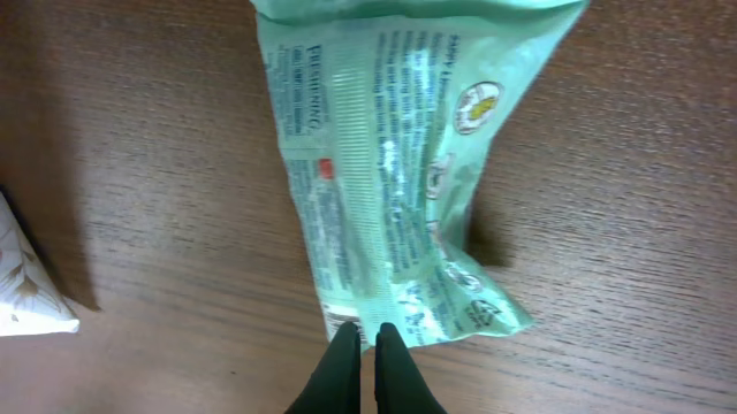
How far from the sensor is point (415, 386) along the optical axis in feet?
0.206

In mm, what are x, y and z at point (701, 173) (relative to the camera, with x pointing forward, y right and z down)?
(116, 105, -10)

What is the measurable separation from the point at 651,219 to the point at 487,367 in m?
0.094

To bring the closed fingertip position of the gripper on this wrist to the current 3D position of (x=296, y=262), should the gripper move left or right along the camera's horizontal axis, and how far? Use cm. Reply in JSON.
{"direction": "left", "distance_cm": 3.0}

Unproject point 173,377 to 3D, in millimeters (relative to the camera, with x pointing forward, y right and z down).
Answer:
(224, -116, 104)

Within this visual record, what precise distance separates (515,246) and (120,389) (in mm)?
261

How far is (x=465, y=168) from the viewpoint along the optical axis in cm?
11.0

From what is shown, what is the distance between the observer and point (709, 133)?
0.110 meters

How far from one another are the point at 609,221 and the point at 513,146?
44 mm

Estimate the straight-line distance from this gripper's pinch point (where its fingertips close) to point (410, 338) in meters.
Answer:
0.030

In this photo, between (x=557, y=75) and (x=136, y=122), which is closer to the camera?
(x=557, y=75)

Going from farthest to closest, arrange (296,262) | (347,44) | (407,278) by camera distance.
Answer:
1. (296,262)
2. (407,278)
3. (347,44)

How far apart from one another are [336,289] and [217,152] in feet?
0.232

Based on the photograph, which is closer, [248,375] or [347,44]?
[347,44]

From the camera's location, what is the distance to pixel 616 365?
0.521 feet

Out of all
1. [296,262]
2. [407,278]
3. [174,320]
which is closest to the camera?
[407,278]

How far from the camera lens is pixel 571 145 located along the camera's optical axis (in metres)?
0.119

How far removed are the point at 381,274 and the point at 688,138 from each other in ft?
0.332

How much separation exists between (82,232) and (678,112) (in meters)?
0.240

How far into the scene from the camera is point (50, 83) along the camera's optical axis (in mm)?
140

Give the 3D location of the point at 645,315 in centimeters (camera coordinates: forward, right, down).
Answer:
(14.5, 11.0, 4.3)

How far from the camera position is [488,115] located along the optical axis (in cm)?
9.9

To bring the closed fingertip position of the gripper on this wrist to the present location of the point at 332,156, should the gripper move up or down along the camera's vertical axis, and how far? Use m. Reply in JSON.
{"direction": "up", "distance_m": 0.048}

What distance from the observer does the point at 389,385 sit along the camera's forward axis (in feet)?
0.209

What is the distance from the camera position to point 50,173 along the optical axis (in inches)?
6.38

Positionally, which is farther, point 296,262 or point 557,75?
point 296,262

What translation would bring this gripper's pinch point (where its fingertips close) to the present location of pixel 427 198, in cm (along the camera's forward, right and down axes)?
(1.0, 1.8, -3.7)
